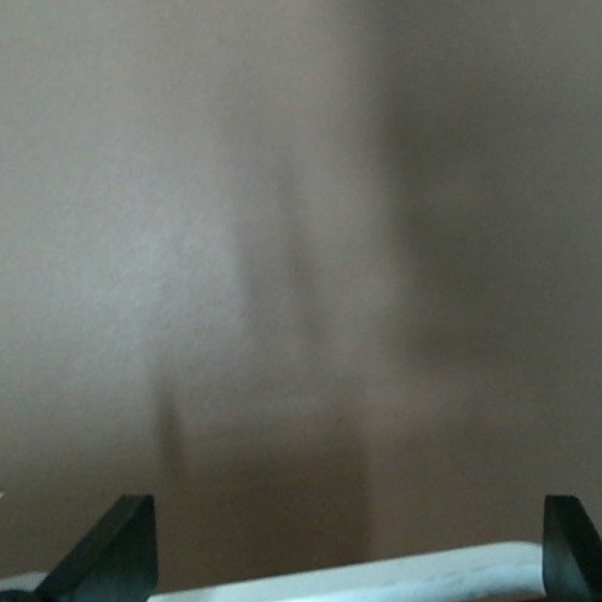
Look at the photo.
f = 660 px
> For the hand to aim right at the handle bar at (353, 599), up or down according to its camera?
Move the hand down.
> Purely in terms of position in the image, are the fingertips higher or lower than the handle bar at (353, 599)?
In the image, the fingertips appear higher than the handle bar at (353, 599).
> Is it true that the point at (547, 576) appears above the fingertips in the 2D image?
No.
